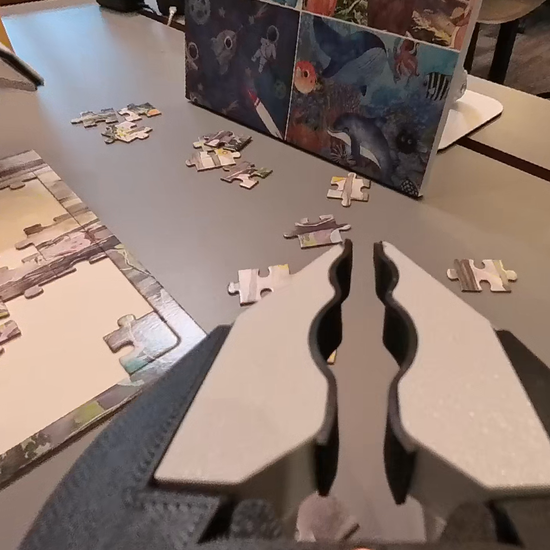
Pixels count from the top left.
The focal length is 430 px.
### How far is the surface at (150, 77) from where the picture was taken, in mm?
About 567 mm.

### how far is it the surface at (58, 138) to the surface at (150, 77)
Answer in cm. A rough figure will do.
About 16 cm.

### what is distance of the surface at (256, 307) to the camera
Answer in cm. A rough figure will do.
About 10 cm.

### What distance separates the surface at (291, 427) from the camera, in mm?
About 73 mm.

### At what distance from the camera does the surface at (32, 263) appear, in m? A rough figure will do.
About 0.33 m.

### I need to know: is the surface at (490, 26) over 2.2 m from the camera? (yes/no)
Yes.

